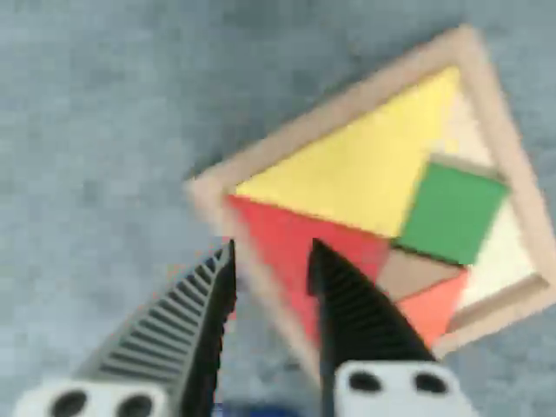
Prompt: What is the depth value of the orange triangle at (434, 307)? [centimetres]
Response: 16.1 centimetres

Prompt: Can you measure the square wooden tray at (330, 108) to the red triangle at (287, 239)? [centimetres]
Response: 5.0 centimetres

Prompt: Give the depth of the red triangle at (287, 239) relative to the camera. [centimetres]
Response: 14.9 centimetres

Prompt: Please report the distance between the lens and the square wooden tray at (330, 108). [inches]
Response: 5.4 inches

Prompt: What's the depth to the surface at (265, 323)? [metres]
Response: 0.168 metres

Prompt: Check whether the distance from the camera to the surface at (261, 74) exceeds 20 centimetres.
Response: no

